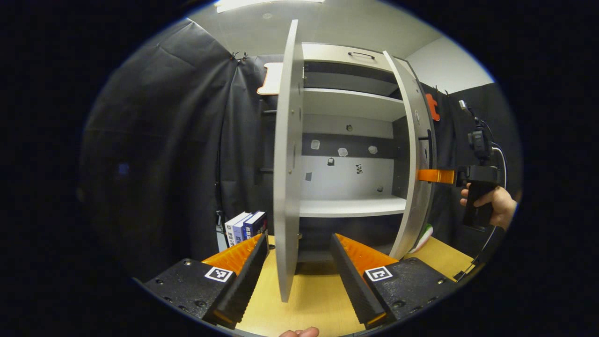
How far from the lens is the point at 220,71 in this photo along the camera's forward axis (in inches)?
23.15

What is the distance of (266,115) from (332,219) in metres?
0.713

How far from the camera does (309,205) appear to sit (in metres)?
0.535

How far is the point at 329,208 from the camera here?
49.2cm

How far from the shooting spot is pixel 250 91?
75.6 centimetres

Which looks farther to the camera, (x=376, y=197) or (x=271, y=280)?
(x=376, y=197)

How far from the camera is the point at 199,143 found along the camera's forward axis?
58.7 centimetres

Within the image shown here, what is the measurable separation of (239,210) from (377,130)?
2.963 feet

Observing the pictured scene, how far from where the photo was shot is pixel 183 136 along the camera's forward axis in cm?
48.7

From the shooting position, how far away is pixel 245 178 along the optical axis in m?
0.791

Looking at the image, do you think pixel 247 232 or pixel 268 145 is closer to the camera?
pixel 247 232

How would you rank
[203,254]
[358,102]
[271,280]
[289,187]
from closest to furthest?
[289,187], [271,280], [358,102], [203,254]

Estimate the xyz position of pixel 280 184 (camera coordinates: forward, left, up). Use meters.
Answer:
(0.174, 0.022, -0.018)

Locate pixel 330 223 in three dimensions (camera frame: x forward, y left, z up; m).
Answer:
(0.665, -0.149, -0.288)

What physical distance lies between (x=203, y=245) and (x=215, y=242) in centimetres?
7.6

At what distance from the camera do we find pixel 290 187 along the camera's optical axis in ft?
0.685

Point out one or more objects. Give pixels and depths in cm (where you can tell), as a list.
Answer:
- wooden tabletop (309, 300)
- white cabinet (351, 206): 51.6 cm

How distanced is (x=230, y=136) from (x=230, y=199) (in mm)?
389
